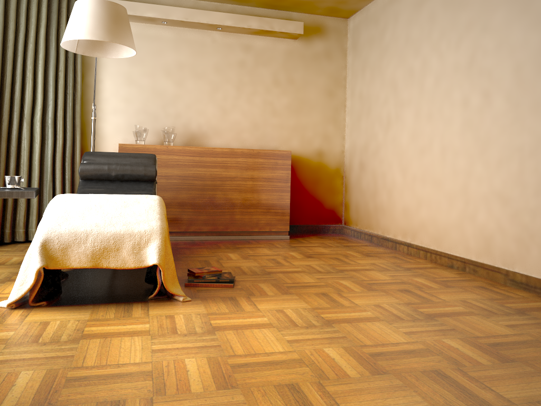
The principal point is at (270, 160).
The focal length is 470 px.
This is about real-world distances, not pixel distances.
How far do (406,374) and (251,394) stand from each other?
543mm

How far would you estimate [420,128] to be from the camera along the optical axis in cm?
393

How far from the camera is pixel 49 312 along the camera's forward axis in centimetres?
213

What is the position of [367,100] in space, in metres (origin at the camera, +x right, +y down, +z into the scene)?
(1.02, -0.63, 4.87)

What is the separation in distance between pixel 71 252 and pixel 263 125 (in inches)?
124

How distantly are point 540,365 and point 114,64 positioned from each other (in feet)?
14.2

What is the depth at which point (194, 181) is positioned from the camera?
4.47 meters

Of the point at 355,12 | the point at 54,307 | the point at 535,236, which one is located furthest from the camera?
the point at 355,12

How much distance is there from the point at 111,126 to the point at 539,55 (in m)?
3.75

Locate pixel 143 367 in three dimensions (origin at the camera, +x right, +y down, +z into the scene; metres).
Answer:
(-0.43, 0.69, 1.57)

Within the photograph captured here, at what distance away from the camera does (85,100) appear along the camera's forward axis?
4.64 meters

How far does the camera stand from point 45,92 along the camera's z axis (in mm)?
4165

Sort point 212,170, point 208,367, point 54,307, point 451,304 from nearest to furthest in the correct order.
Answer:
point 208,367 → point 54,307 → point 451,304 → point 212,170

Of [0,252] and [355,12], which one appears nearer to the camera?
[0,252]

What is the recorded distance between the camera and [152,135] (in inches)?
189

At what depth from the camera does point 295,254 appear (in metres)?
3.87

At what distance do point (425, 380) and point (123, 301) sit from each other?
1485mm

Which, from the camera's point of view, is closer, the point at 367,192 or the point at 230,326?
the point at 230,326

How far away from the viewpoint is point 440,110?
367 centimetres

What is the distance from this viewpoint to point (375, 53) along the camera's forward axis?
4737mm

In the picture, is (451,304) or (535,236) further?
(535,236)

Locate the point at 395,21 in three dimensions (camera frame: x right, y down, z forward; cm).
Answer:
(117, -131, 439)

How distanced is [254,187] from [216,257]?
1.15 m
